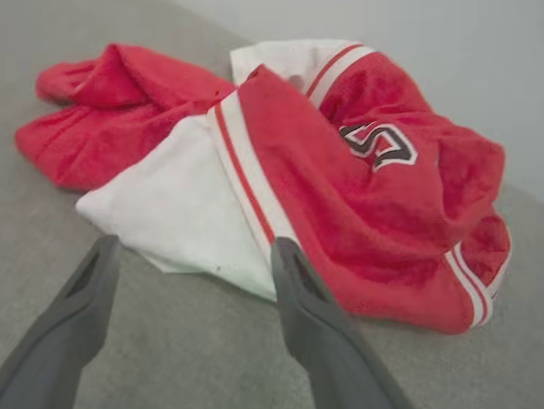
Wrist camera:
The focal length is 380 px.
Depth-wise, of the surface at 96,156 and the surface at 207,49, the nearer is the surface at 96,156.
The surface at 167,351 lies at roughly 17cm from the camera.
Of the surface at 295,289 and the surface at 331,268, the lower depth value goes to the surface at 295,289.
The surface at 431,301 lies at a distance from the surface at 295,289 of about 12cm.
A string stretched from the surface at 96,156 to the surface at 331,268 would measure 13cm.
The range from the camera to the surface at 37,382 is 6cm.
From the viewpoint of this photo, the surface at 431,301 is 19cm away.
